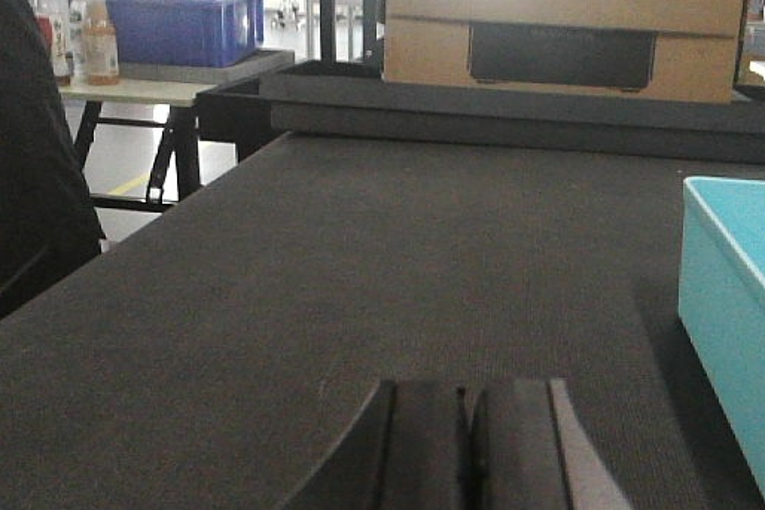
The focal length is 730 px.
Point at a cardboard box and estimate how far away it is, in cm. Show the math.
Location: (564, 6)
Edges: (386, 0), (742, 17)
Span in the image = sqrt((742 - 386)^2 + (17 - 0)^2) = 356 px
Real span ≈ 45.6 cm
Depth = focal length * real span / span in the image = 730 * 45.6 / 356 = 93.5 cm
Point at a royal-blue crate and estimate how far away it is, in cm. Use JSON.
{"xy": [174, 26], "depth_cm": 142.3}
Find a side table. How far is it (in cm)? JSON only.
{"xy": [139, 89], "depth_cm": 133.9}
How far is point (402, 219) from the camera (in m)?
0.696
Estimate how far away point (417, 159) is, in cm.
90.2
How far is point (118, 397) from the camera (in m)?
0.398
